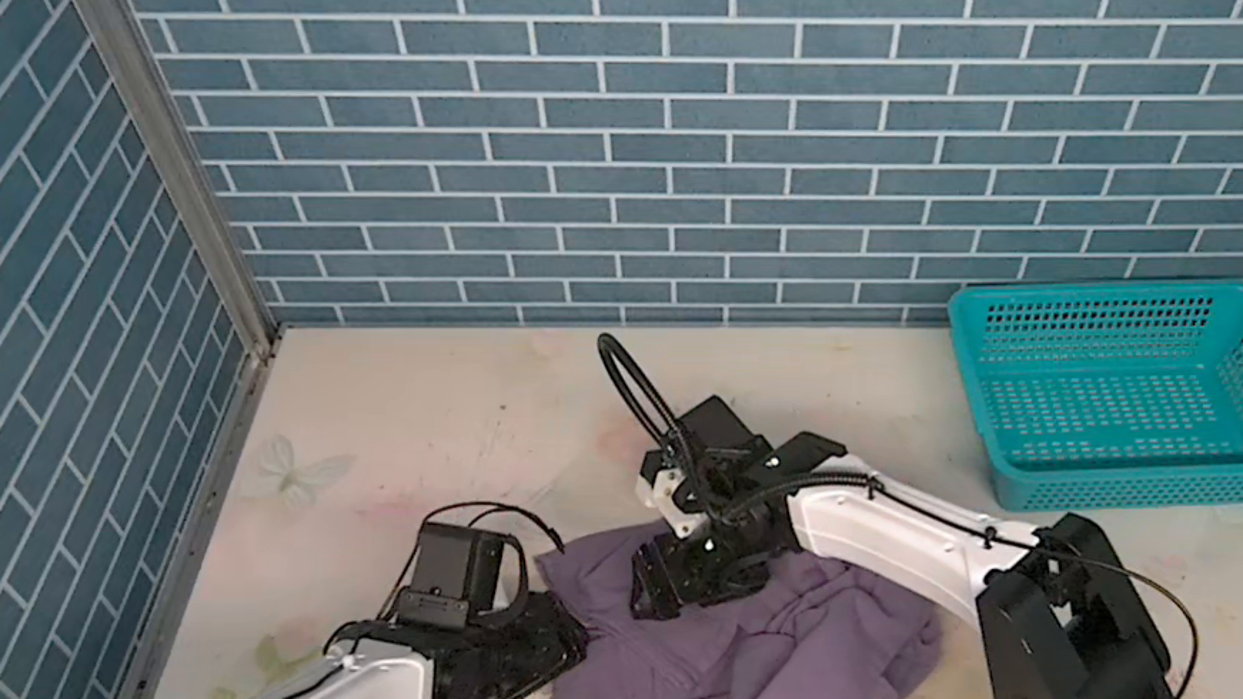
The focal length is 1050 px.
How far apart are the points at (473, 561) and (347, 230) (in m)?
0.562
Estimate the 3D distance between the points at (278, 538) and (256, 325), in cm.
29.9
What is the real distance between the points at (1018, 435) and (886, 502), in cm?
50.2
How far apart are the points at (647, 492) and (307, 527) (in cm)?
38.3
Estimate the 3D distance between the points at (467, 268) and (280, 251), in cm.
20.7
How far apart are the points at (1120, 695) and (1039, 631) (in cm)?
7.0
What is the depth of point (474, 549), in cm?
75.5
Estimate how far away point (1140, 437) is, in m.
1.137
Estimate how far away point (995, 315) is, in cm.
114.5
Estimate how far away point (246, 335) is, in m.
1.244
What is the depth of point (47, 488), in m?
0.881
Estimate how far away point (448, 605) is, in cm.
73.6
